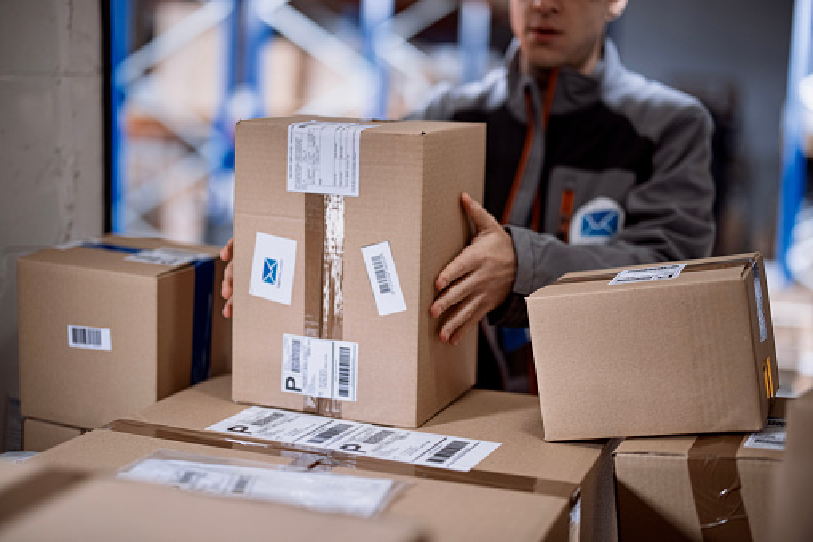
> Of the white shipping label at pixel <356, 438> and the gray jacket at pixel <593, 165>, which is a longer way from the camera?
the gray jacket
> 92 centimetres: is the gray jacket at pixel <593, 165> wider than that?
no
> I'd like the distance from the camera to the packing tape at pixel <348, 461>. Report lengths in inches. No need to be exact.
around 62 inches
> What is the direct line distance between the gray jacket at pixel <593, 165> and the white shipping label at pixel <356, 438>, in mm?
around 732 millimetres
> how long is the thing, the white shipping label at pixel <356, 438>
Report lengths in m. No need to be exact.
around 0.33 metres
